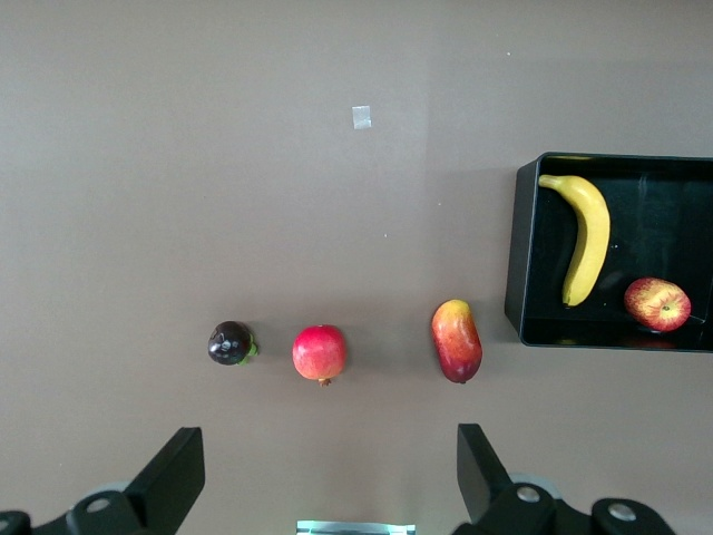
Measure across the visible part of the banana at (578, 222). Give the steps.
Actual size ≈ 16.0 cm
Edges: (569, 175), (592, 288)
Size in the image = sqrt((592 - 569)^2 + (288 - 175)^2) = 115 px
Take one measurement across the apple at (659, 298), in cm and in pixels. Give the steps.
Actual size ≈ 6.7 cm
Edges: (646, 326), (668, 281)
Size in the image = sqrt((668 - 646)^2 + (326 - 281)^2) = 50 px
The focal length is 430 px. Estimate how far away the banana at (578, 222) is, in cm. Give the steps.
Depth = focal length * actual size / size in the image = 430 * 16.0 / 115 = 59.8 cm
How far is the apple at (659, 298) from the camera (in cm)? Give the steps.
Depth = focal length * actual size / size in the image = 430 * 6.7 / 50 = 57.6 cm
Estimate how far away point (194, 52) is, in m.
0.588
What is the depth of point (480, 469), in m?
0.119
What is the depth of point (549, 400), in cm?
67.0
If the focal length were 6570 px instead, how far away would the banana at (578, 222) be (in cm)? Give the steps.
Depth = focal length * actual size / size in the image = 6570 * 16.0 / 115 = 914.1 cm
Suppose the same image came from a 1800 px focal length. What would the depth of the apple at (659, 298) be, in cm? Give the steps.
Depth = focal length * actual size / size in the image = 1800 * 6.7 / 50 = 241.2 cm
